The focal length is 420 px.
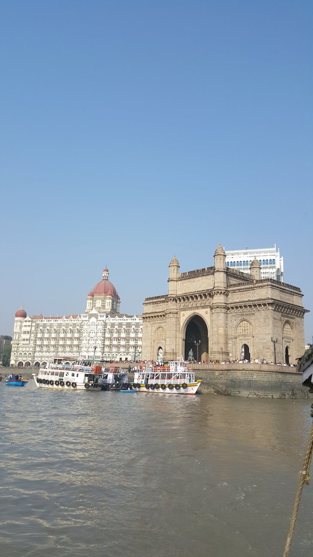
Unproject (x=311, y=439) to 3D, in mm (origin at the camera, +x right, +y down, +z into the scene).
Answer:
(1831, 1892, 5004)

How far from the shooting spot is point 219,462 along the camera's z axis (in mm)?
13094

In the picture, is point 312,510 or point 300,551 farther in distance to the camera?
point 312,510

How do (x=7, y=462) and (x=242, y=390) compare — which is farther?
(x=242, y=390)

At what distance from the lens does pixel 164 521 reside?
8.35 metres

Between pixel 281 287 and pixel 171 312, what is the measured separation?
51.9ft

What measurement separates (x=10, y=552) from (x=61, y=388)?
43.4m

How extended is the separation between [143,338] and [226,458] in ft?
169

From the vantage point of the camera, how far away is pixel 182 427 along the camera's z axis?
19922 mm

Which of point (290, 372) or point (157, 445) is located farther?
point (290, 372)

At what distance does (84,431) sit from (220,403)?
1802cm

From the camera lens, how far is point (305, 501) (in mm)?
9875

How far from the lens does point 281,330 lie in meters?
47.0

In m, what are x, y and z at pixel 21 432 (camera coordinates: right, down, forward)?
(-5.63, 6.44, 17.73)

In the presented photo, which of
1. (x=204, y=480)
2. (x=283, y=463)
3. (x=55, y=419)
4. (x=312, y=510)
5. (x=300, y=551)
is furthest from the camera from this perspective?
(x=55, y=419)

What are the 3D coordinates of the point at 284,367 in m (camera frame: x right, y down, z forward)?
(12.85, 8.93, 42.66)

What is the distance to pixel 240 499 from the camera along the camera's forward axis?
383 inches

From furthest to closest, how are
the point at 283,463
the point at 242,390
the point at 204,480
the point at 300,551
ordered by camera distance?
the point at 242,390
the point at 283,463
the point at 204,480
the point at 300,551

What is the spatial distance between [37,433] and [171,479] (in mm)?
8388

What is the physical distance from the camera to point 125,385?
51031 millimetres

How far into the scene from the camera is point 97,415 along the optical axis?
24453 mm

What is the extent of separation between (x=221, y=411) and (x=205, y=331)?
34.4 meters

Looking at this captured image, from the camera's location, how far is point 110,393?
147ft
